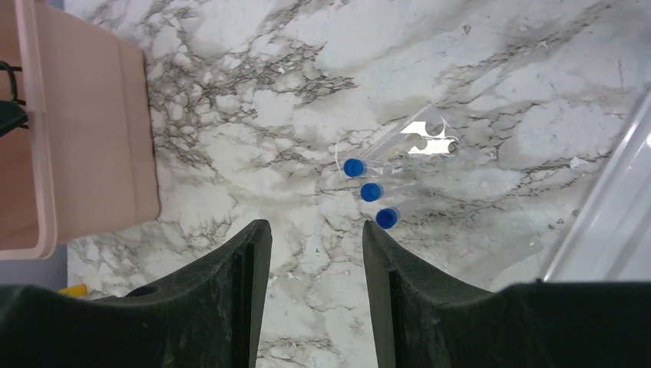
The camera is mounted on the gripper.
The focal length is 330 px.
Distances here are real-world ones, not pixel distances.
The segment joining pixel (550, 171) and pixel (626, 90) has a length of 69 millimeters.
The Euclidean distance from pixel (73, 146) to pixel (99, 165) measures 35 millimeters.
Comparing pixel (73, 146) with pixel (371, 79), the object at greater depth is pixel (73, 146).
